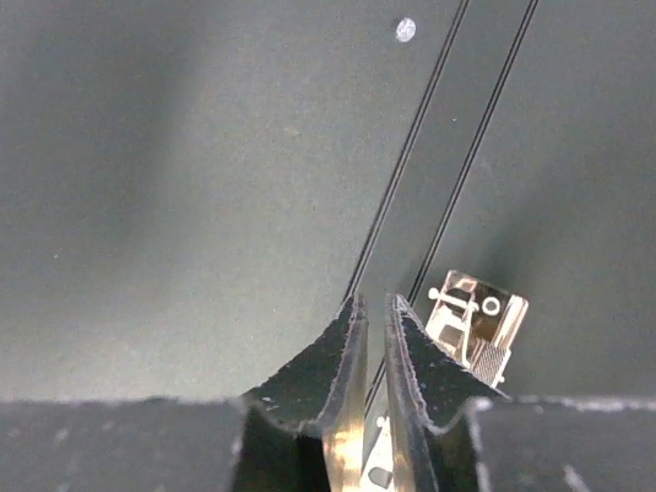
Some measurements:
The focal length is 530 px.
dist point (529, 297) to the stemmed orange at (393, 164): not in this picture
